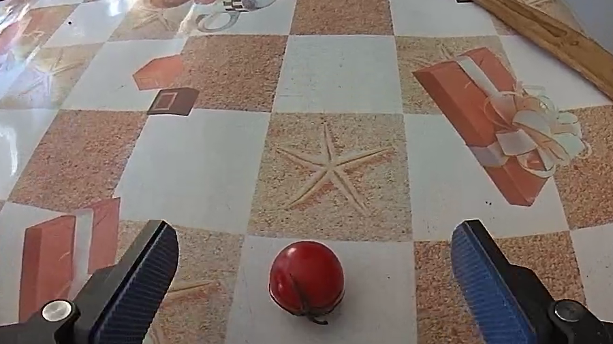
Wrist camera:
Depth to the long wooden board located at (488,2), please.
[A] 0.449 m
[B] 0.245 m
B
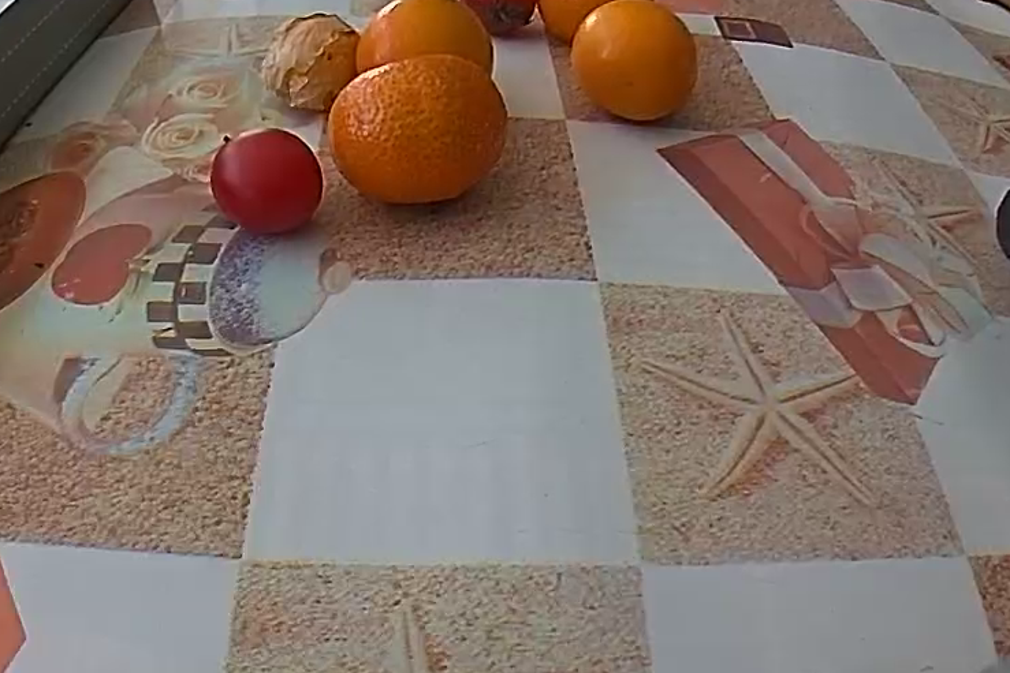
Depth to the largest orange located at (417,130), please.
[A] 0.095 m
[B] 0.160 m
B
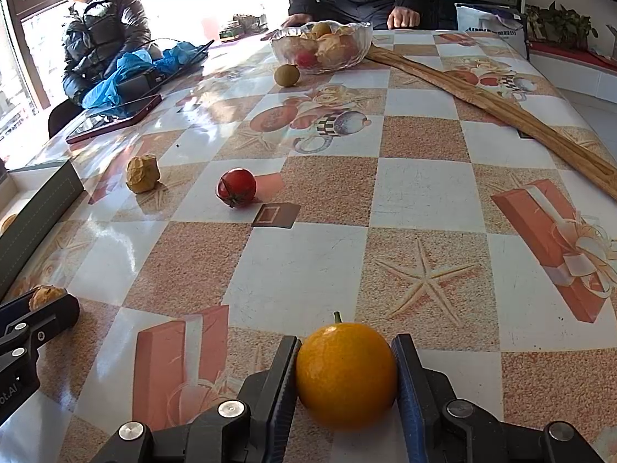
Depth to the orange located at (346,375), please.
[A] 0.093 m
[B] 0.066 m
A
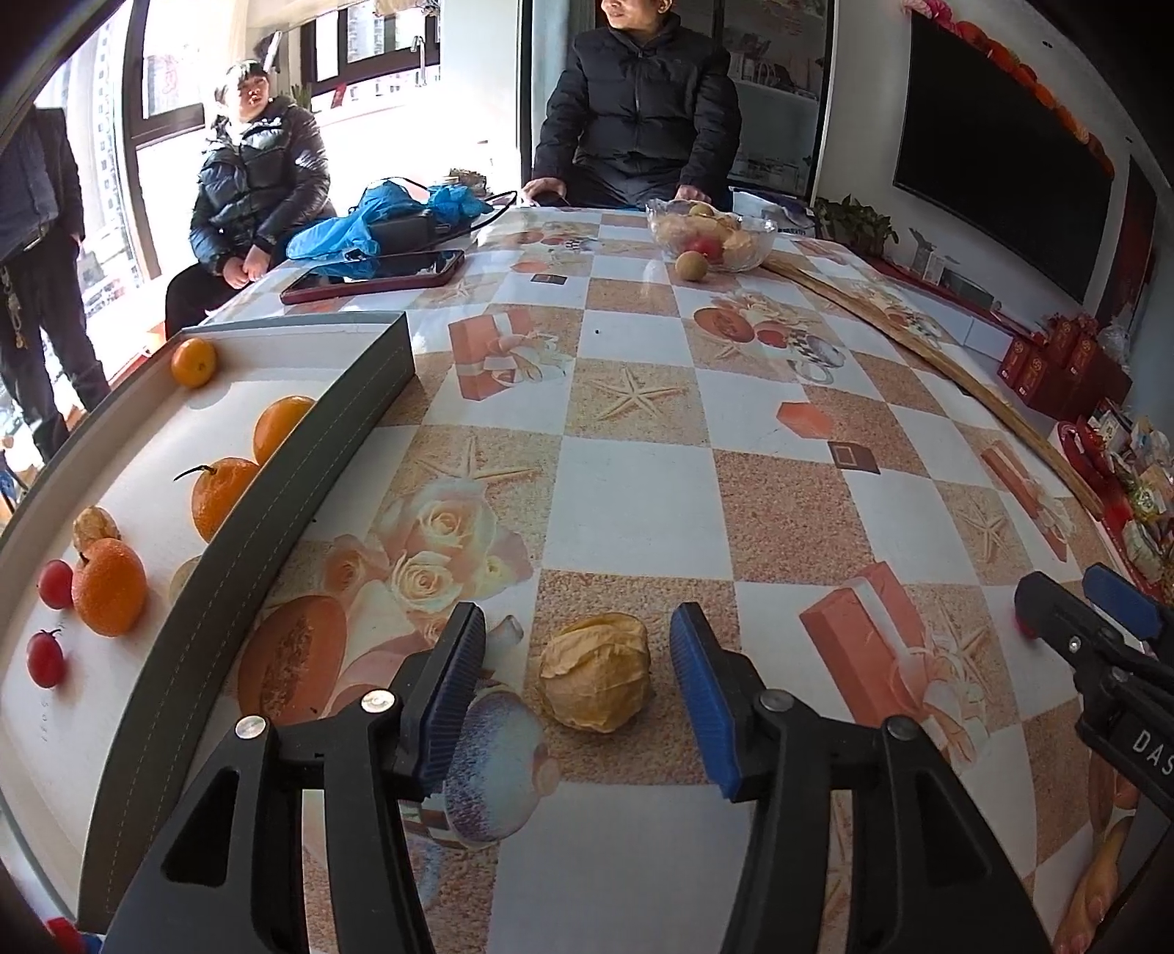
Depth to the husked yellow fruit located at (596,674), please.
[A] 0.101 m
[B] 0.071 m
A
